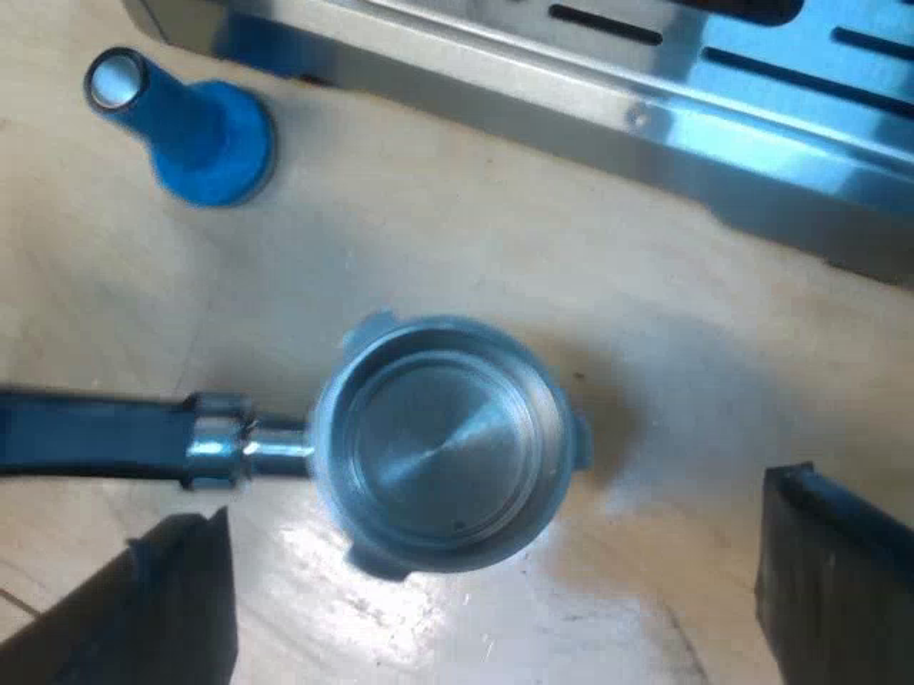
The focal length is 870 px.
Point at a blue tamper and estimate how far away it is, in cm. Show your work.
Location: (193, 130)
Opposite edges: (87, 101), (274, 166)
Size in pixels = √((274 − 87)² + (166 − 101)²) = 198 px
True size ≈ 7.2 cm
Distance from the camera = focal length × true size / size in pixels = 870 × 7.2 / 198 = 31.6 cm
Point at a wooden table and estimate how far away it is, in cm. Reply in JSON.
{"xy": [427, 243], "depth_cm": 33.0}
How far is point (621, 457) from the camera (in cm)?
30.5
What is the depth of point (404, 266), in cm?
33.1
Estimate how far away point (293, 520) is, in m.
0.33
